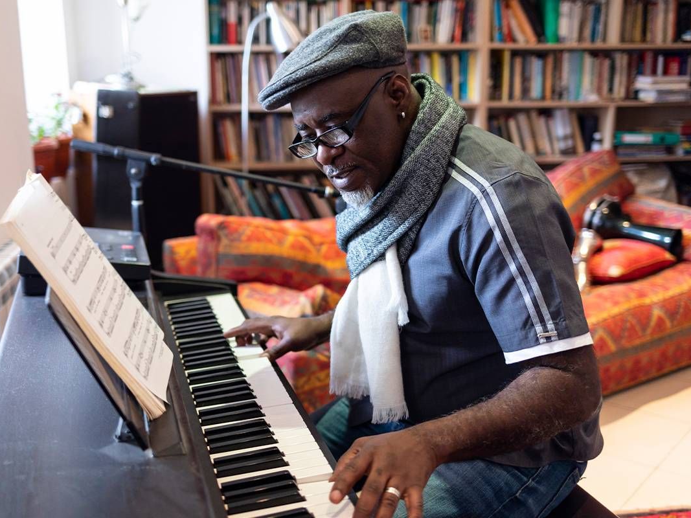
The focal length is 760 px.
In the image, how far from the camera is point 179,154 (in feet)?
13.1

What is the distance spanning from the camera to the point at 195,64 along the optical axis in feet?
14.5

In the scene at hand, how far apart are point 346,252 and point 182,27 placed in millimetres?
3338

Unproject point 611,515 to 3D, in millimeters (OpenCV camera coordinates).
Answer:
(445, 429, 1288)

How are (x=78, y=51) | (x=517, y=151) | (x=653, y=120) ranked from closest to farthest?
(x=517, y=151), (x=78, y=51), (x=653, y=120)

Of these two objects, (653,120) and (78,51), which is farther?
(653,120)

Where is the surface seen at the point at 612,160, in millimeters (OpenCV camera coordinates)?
(1351, -499, 3886)

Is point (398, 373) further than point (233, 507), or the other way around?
point (398, 373)

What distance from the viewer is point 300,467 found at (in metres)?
1.06

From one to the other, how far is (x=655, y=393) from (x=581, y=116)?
2.24 metres

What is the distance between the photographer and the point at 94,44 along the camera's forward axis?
13.9 feet

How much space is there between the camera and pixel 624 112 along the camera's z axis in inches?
203

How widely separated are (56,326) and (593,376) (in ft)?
3.08

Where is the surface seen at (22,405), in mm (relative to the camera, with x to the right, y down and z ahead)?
(-462, 209, 1079)

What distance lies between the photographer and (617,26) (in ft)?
15.1

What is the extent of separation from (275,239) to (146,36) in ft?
6.87

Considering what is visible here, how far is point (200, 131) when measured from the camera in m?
4.46

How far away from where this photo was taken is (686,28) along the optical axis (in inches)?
189

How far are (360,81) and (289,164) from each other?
11.1 ft

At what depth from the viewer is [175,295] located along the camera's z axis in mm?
1825

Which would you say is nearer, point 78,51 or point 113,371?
point 113,371

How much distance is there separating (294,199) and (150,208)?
3.23 ft

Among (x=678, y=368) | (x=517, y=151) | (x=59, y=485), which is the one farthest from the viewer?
(x=678, y=368)
